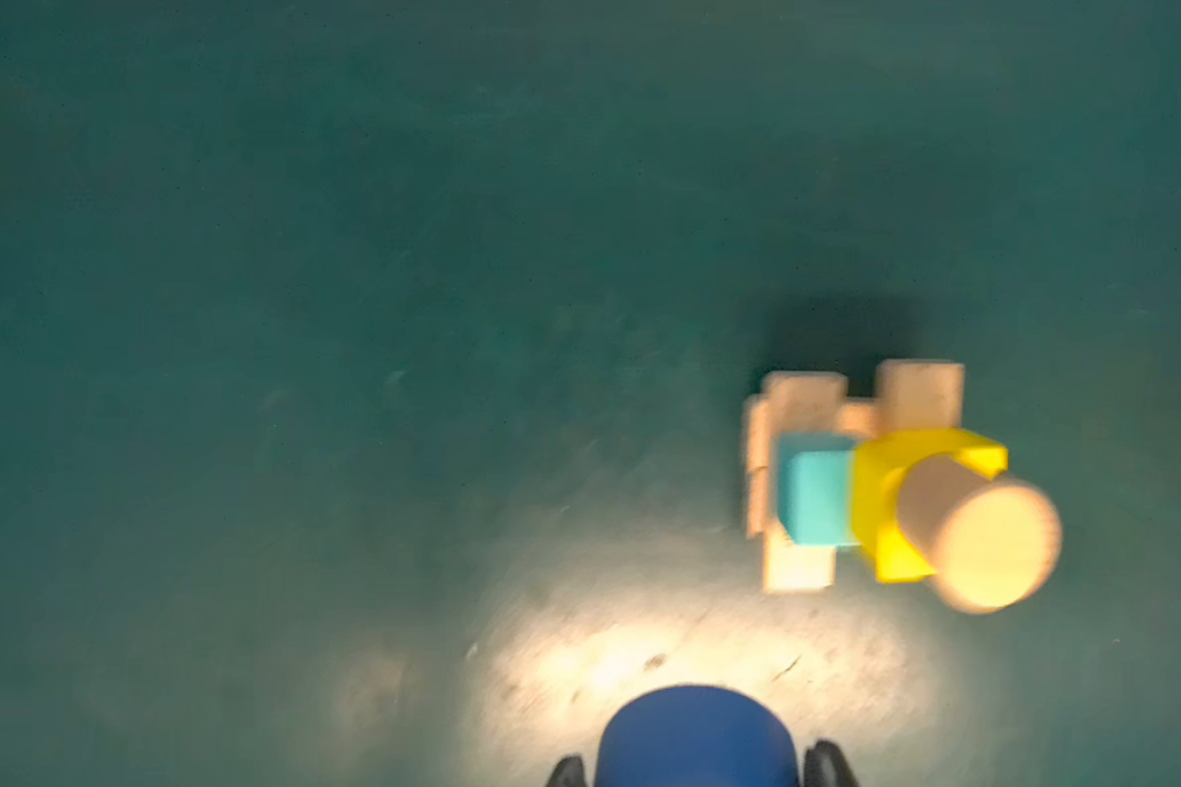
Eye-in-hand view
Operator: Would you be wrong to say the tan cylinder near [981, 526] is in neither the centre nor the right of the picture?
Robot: yes
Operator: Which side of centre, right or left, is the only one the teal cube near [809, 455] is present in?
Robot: right
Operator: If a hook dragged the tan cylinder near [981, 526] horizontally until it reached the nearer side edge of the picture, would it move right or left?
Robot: right
